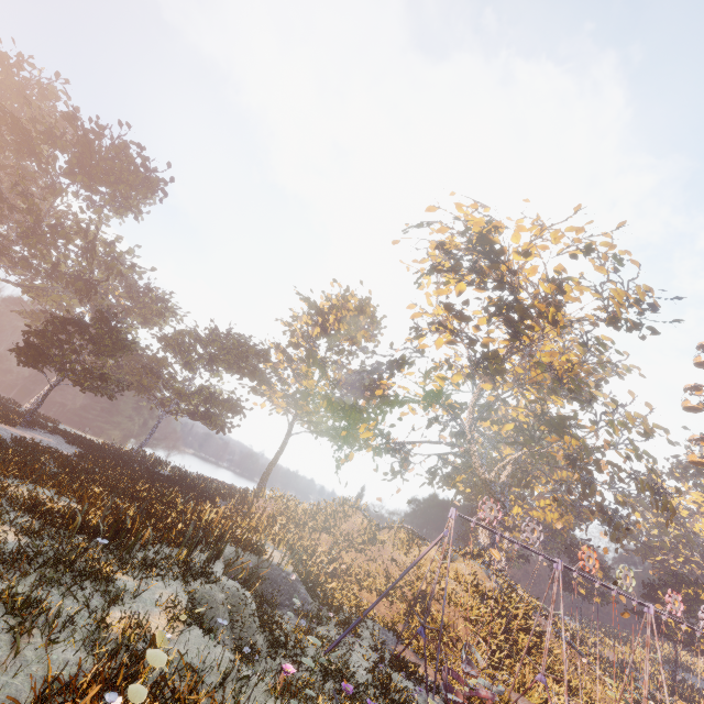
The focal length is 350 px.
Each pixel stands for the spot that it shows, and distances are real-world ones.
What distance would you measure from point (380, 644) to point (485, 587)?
32.2ft

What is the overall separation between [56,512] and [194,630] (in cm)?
559

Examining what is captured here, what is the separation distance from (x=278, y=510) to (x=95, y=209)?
34.5 m

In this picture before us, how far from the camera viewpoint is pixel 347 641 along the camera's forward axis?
14.1m

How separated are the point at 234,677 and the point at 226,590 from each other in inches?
205

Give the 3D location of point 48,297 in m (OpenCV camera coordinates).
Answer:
(-31.61, -5.68, 36.72)

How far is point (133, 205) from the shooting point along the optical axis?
35812 mm

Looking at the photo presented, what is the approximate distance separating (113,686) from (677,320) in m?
28.6

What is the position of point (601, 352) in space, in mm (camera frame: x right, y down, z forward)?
(15638, 35, 22094)

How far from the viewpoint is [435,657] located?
16.1 metres

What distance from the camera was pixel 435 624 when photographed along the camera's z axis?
65.1ft

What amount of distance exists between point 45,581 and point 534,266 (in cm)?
2693

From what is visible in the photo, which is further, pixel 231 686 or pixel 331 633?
pixel 331 633

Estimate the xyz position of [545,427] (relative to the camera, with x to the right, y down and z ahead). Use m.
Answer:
(14.10, 5.50, 25.70)

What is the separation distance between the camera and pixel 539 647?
2112 centimetres

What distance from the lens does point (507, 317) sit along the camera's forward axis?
23.0m

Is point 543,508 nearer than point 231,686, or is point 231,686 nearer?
point 231,686

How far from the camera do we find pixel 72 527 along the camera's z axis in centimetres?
924

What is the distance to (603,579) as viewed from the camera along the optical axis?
170 ft

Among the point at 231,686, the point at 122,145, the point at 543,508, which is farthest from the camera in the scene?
the point at 543,508

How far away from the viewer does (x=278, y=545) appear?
2069 centimetres

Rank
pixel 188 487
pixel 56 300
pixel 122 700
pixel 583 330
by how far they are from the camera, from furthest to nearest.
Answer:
pixel 56 300 → pixel 583 330 → pixel 188 487 → pixel 122 700

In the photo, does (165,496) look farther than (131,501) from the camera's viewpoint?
Yes
